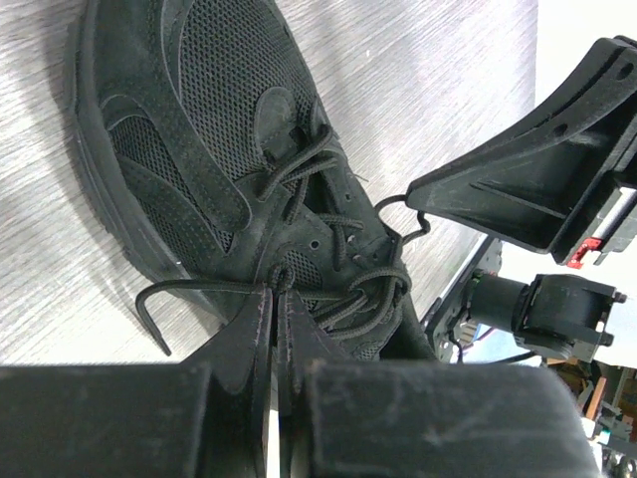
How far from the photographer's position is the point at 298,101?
17.4cm

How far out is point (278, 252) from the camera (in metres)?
0.178

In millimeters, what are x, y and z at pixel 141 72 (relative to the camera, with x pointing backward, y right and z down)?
(-138, -59, -56)

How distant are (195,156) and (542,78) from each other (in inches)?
24.73

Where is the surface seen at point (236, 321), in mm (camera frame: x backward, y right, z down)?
(-104, -20, 20)

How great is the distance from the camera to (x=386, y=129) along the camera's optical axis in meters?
0.354

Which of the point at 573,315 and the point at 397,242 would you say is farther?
the point at 573,315

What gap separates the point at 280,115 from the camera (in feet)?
0.546

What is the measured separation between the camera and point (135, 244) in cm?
18.2

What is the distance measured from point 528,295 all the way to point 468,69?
10.21 inches

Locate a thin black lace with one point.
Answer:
(181, 284)

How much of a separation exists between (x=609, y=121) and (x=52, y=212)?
0.251 m

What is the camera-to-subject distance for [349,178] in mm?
198

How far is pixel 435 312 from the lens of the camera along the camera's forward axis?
1.680ft

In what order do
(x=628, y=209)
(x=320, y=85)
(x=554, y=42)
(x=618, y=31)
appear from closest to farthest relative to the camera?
1. (x=628, y=209)
2. (x=320, y=85)
3. (x=618, y=31)
4. (x=554, y=42)

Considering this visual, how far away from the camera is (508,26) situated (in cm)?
50.4

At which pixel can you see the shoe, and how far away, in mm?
(196,129), 151 mm

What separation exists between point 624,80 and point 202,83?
17.8 centimetres

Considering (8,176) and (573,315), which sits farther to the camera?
(573,315)
